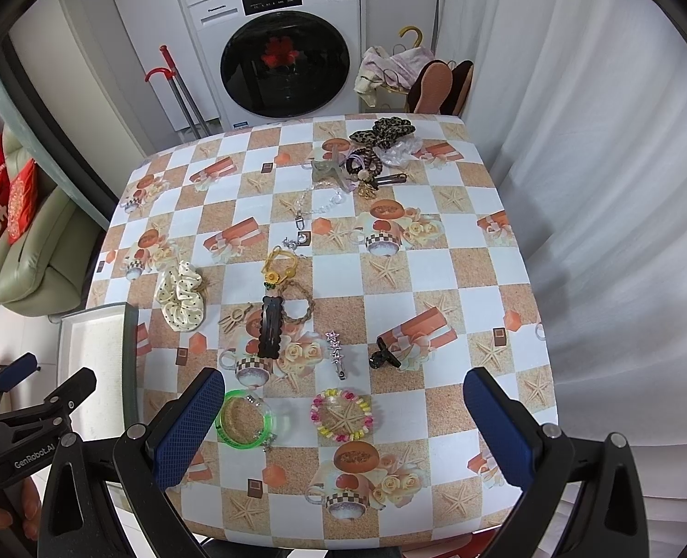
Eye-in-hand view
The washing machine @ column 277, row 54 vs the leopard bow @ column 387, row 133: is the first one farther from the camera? Yes.
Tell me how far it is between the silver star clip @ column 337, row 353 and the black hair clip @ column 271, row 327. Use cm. 9 cm.
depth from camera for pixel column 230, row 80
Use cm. 84 cm.
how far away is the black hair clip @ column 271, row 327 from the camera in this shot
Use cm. 35 cm.
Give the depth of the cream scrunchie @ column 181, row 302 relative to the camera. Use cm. 36 cm.
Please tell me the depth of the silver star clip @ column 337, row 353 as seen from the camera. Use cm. 34 cm.
